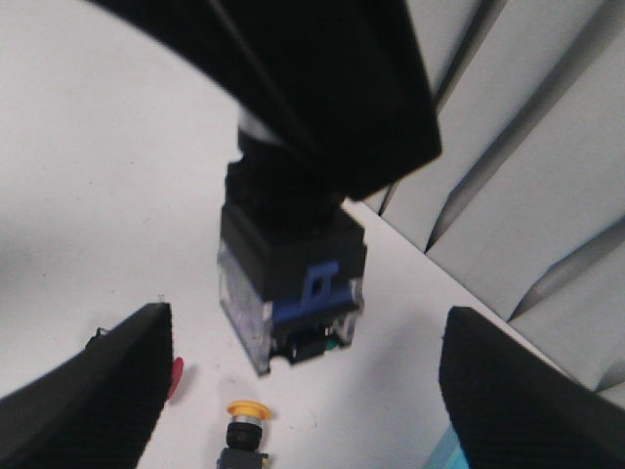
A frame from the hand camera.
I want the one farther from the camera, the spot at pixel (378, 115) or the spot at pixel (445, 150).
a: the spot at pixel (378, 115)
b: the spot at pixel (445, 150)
b
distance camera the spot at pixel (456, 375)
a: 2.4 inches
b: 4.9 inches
b
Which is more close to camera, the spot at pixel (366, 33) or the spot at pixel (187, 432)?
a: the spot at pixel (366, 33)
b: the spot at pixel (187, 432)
a
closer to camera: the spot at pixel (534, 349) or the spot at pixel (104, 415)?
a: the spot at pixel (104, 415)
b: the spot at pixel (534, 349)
a
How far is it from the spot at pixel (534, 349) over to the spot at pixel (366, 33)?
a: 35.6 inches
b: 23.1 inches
b
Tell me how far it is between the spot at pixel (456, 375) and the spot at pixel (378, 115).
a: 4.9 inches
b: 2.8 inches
b
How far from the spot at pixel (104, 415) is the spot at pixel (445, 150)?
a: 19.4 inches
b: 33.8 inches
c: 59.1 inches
a
